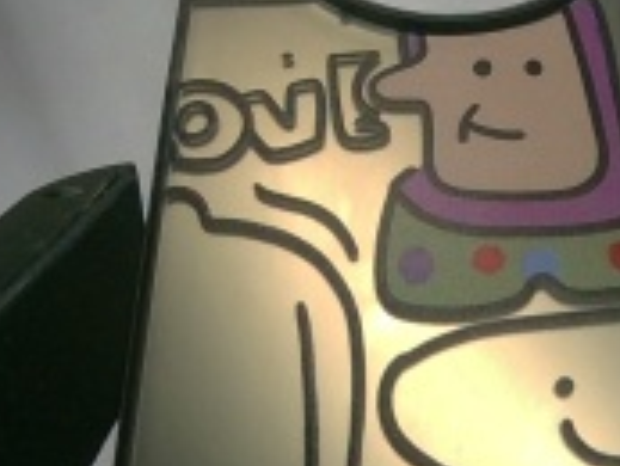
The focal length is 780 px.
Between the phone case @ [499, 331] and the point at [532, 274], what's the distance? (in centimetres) About 0.7cm.
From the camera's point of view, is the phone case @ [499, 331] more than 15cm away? Nope.
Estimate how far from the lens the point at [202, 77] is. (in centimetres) About 9.5cm.
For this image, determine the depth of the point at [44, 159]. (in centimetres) About 24.5cm.
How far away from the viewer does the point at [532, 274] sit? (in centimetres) About 7.7cm.
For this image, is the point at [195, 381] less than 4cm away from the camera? Nope.
